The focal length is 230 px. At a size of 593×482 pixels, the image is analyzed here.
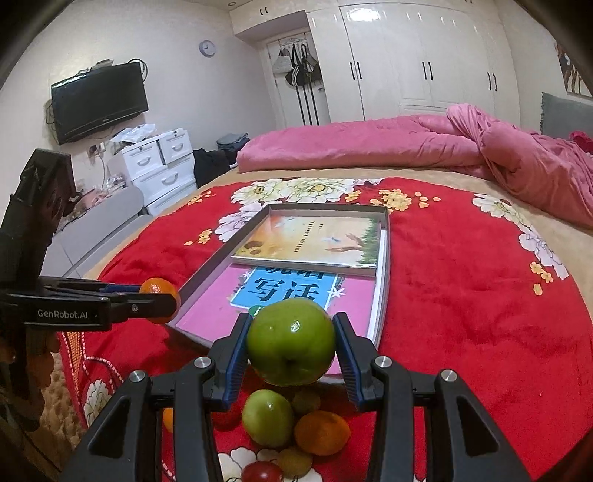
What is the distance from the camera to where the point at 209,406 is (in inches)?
2.45

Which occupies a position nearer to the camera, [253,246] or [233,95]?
[253,246]

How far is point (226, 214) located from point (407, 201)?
1.235ft

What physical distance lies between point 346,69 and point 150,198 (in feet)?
7.700

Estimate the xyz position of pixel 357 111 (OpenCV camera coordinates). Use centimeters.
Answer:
(72.3, -167.2, 211.5)

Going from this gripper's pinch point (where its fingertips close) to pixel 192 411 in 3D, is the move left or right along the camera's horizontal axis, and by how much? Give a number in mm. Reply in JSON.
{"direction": "left", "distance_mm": 31}

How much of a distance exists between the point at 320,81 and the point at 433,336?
3.444 meters

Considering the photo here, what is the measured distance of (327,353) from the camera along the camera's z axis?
0.293 ft

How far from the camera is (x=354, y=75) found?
183.1 cm

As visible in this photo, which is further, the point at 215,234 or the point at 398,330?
the point at 215,234

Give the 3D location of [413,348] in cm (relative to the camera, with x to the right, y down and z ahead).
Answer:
(10.8, 8.0, 17.3)

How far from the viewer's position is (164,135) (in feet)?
3.952

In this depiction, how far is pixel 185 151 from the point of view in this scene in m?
1.389

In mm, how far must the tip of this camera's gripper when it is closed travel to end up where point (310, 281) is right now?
148

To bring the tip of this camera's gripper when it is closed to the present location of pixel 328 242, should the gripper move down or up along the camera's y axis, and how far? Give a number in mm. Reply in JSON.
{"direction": "up", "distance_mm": 61}

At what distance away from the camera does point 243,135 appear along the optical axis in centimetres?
210.7

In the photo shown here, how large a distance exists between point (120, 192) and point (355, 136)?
4.067 feet

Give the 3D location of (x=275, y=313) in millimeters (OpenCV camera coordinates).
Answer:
(-8, 24, 97)

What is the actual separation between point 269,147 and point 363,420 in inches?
35.03

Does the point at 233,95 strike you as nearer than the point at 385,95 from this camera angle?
No

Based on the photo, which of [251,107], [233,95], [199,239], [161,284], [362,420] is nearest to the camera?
[362,420]

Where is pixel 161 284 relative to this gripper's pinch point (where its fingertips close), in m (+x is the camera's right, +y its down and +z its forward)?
(-0.112, -0.016, 0.037)

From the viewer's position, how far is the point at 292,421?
0.136 metres

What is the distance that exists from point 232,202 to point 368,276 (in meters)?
0.391

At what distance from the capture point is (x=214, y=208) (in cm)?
52.8

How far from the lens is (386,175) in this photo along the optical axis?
1.912 feet

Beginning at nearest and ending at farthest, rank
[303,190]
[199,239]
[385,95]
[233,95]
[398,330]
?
[398,330]
[199,239]
[303,190]
[385,95]
[233,95]
